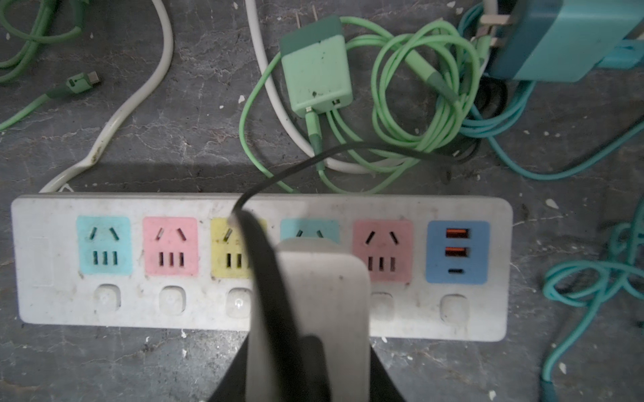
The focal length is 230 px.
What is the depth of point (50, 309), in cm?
14.1
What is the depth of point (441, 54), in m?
0.139
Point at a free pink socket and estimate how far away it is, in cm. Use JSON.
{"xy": [383, 239], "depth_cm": 12.8}
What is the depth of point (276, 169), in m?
0.169
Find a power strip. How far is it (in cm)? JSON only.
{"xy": [124, 260], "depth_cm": 13.7}
